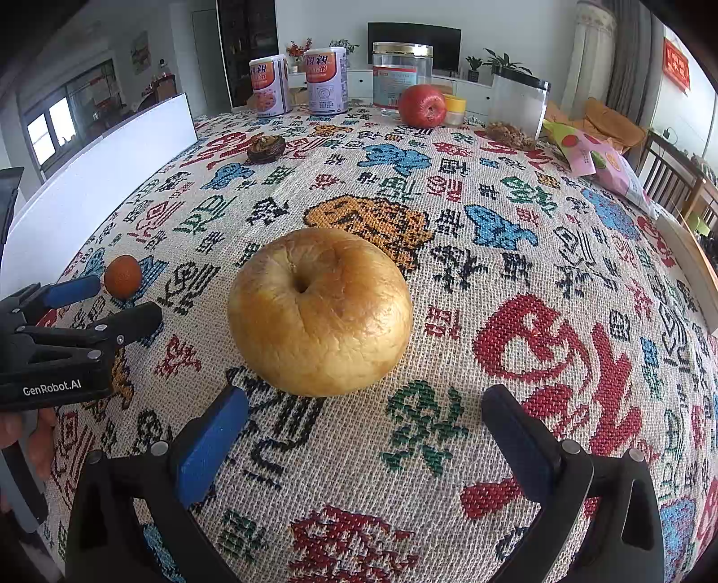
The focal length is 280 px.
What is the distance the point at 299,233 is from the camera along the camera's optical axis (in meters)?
0.099

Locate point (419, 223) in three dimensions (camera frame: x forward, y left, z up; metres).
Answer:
(0.178, -0.038, 0.057)

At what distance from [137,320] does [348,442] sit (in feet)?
0.406

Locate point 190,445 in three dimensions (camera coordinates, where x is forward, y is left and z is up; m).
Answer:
(0.063, 0.051, -0.041)

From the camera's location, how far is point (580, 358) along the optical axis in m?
0.115

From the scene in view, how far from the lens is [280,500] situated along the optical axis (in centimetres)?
8.4

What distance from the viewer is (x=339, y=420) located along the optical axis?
104 mm

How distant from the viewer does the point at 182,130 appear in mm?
301

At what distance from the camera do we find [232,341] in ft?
0.411

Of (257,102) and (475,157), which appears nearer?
(475,157)

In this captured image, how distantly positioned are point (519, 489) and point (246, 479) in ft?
0.366

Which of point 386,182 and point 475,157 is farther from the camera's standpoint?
point 475,157

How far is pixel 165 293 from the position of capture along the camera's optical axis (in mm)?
146

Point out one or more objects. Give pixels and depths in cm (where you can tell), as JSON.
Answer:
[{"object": "pink snack bag", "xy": [601, 162]}, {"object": "tangerine", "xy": [122, 276]}, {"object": "red apple", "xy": [422, 106], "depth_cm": 27.3}, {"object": "dark shrivelled fruit", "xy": [266, 148], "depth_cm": 23.2}, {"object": "wrinkled yellow apple", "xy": [320, 311], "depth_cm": 8.1}]

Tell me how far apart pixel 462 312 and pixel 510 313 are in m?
0.028

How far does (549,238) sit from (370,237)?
0.450 ft

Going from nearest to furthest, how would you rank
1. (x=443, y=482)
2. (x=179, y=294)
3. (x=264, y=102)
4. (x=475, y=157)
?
1. (x=443, y=482)
2. (x=179, y=294)
3. (x=475, y=157)
4. (x=264, y=102)

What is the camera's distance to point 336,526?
7.8cm
